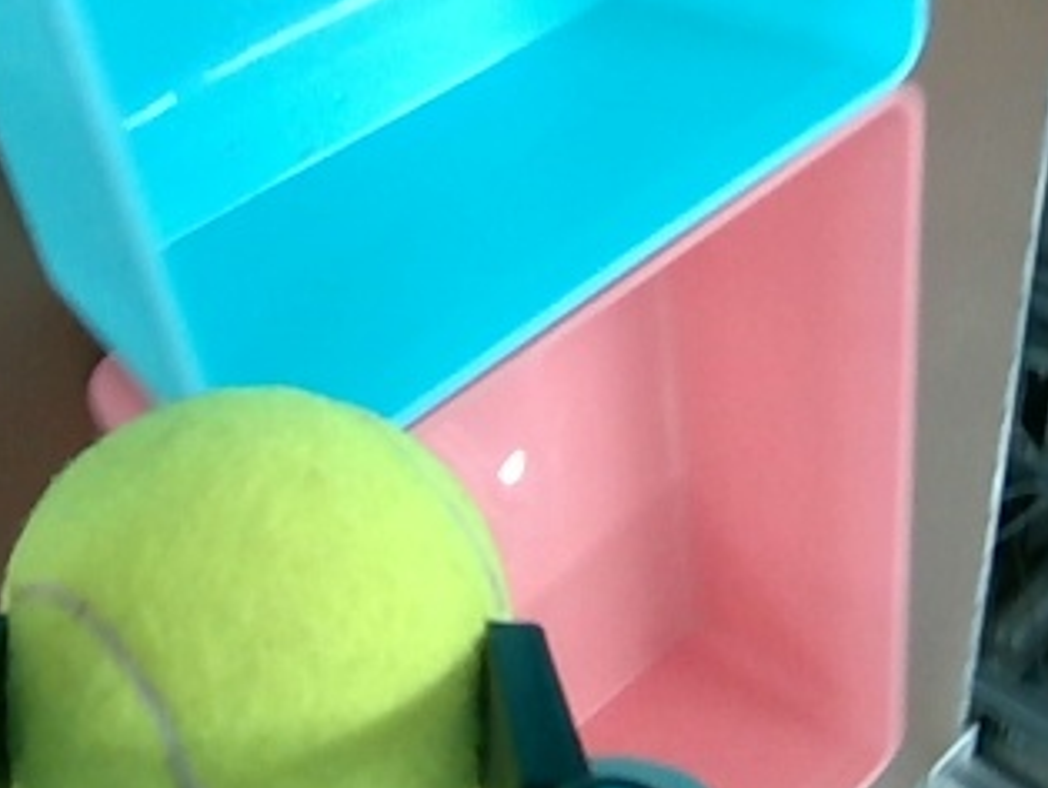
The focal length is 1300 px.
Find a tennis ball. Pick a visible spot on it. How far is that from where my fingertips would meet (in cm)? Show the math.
Where the fingertips would meet: pixel (253, 686), depth ~ 16.4 cm
Tennis ball: pixel (248, 662), depth ~ 13.7 cm
Ahead = object depth - fingertip depth = 13.7 - 16.4 = -2.7 cm
Right of the fingertips ~ 0.1 cm
Down from the fingertips ~ -1.2 cm
Total distance = sqrt(ahead**2 + right**2 + down**2) = sqrt((-2.7)**2 + 0.1**2 + (-1.2)**2) = 3.0 cm
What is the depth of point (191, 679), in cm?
13.7
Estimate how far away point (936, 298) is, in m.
0.65
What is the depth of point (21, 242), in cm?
32.4
